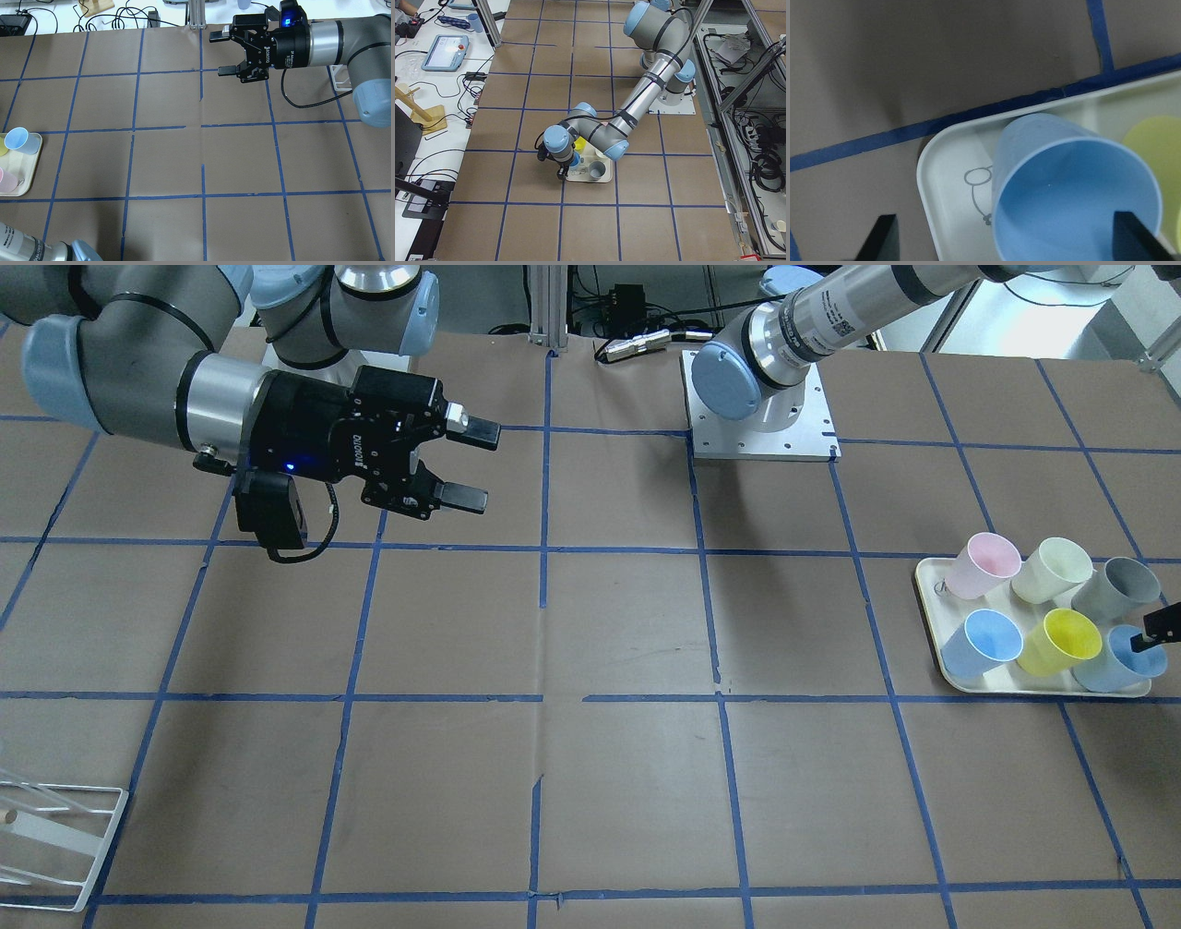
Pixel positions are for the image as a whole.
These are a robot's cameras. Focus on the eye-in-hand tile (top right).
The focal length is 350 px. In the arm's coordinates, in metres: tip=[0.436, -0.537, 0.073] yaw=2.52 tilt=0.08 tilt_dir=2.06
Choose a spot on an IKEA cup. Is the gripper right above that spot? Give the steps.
IKEA cup: pixel (1072, 203)
Spot straight below the gripper: (1002, 216)
Error right in the picture ≈ 0.046 m
Error up in the picture ≈ -0.013 m, ignoring height (the point only appears above the landing spot because of the viewpoint)
Picture right, in the arm's axes = (cos(yaw), sin(yaw)) = (cos(2.52), sin(2.52)) = (-0.813, 0.582)
Picture up, in the arm's axes = (-sin(yaw), cos(yaw)) = (-0.582, -0.813)
Move = error right × picture right + error up × picture up = 0.046 × (-0.813, 0.582) + (-0.013) × (-0.582, -0.813) = (-0.030, 0.037) m
Target = tip + move = (0.436, -0.537) + (-0.030, 0.037) = (0.406, -0.500) m
Distance to move = √((-0.030)² + 0.037²) = 0.048 m
Lined up (within 0.02 m)? 0.048 ≥ 0.02, so no
